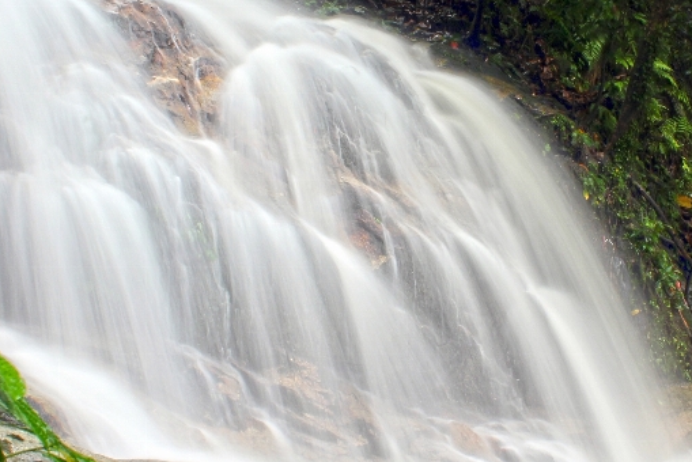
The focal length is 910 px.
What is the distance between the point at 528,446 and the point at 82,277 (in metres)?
2.61

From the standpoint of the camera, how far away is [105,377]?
15.4ft

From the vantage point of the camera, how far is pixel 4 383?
44.8 inches

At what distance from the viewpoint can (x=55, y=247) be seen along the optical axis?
5.08 m

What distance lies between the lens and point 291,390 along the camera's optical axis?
496 centimetres

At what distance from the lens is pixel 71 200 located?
526cm

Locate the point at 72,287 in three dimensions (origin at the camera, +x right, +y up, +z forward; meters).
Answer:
(-1.42, -0.29, 5.00)

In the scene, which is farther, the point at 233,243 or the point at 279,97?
the point at 279,97

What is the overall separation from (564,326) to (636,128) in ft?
9.13

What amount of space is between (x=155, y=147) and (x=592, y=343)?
3.14m

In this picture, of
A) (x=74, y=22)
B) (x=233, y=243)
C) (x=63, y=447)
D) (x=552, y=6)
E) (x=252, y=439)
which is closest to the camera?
(x=63, y=447)

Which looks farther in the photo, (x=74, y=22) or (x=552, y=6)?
(x=552, y=6)

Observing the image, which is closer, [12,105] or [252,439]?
[252,439]

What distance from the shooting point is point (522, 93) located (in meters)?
8.01

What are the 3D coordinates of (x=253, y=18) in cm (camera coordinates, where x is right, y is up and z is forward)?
(-79, 185, 793)

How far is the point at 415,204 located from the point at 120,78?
212cm

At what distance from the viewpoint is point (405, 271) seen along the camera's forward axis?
18.8ft

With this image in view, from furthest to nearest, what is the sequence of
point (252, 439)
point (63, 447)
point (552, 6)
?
point (552, 6) → point (252, 439) → point (63, 447)

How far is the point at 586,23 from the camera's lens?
24.1 feet

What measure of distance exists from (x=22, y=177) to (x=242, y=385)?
1.70 meters

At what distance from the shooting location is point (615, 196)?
737cm

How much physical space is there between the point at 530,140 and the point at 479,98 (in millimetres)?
602

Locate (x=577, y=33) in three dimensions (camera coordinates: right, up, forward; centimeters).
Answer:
(212, 182, 812)
